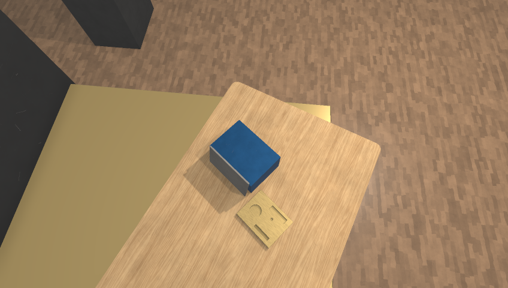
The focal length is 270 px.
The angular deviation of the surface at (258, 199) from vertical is 90 degrees.
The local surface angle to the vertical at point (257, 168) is 90 degrees.
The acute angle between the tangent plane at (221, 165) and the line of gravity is 11 degrees.
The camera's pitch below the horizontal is 67 degrees.
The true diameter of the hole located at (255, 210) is 0.029 meters.
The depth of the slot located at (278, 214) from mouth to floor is 0.005 meters.
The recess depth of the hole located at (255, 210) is 0.005 meters.
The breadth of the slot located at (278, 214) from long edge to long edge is 0.013 meters.
